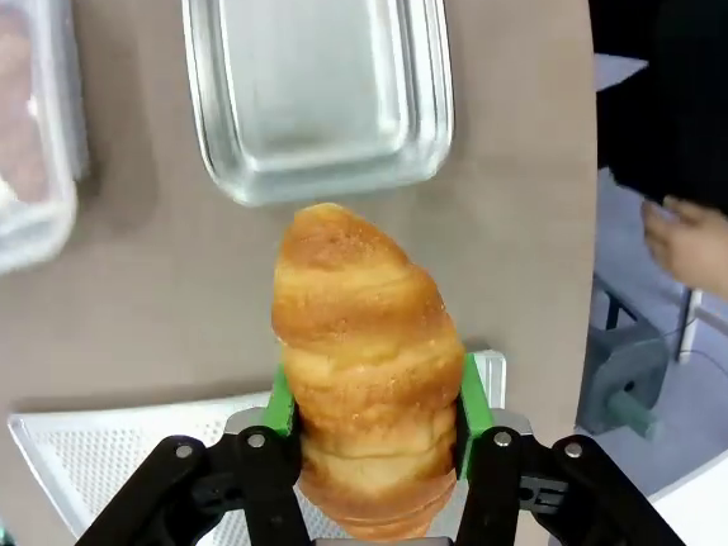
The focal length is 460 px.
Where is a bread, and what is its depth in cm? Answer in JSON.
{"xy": [373, 355], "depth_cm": 10.7}
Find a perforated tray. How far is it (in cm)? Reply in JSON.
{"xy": [84, 454], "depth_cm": 29.7}
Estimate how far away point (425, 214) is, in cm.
29.6
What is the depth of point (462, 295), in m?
0.318
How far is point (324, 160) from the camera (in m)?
0.266
